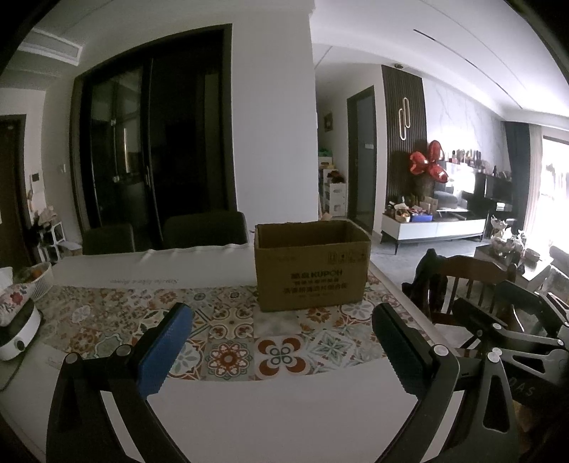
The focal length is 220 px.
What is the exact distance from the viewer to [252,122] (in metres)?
1.329

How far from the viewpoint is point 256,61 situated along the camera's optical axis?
3.774 ft

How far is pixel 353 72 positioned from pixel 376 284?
306.6 centimetres

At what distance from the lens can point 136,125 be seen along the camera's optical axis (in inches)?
50.79

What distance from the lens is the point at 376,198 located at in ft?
8.734

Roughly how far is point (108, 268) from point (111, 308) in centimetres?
30.5

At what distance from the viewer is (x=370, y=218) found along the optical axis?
3.033 metres

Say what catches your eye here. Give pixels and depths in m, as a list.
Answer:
- white table (277, 409): 0.244 m
- patterned table runner (227, 332): 0.399 m
- brown cardboard box (313, 265): 0.416 m

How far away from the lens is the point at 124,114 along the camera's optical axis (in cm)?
122.5

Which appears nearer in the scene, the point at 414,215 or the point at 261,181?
the point at 261,181

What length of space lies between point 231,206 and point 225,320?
47.48 inches

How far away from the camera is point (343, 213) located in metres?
3.758

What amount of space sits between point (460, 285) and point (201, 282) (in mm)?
2181

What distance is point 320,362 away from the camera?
323 mm

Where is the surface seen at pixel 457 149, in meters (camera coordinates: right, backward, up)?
(2.581, -2.234, 1.374)

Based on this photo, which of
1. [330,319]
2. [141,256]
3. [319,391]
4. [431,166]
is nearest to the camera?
[319,391]

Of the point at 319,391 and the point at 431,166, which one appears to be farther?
the point at 431,166

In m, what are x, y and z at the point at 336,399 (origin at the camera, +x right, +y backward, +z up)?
(0.079, -0.253, -0.230)
